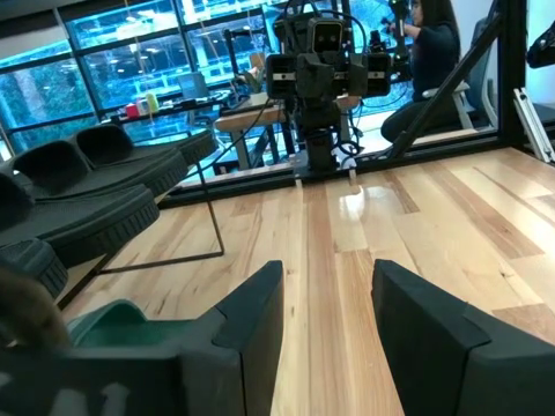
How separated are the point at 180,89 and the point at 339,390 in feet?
13.841

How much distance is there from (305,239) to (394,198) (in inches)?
6.92

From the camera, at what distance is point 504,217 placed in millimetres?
466

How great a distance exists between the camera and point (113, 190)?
299 mm

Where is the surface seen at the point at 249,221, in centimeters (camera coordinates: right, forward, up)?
(-4.8, 65.1, -2.3)

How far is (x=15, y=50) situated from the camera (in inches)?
162.70

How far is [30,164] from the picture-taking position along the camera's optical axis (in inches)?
14.50

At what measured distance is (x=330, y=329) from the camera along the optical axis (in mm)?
351

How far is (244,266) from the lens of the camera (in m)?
0.504

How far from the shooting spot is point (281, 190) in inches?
30.23

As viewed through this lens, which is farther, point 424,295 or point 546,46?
point 546,46

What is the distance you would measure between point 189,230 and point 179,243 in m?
0.051

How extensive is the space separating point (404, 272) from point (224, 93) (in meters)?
4.245

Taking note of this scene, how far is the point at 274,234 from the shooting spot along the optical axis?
0.578 meters

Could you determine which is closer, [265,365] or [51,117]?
[265,365]

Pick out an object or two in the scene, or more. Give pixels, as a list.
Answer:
- black slides [75, 184]

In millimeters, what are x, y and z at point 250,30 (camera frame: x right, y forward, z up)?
(-276, 3873, 1824)

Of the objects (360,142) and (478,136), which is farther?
(360,142)
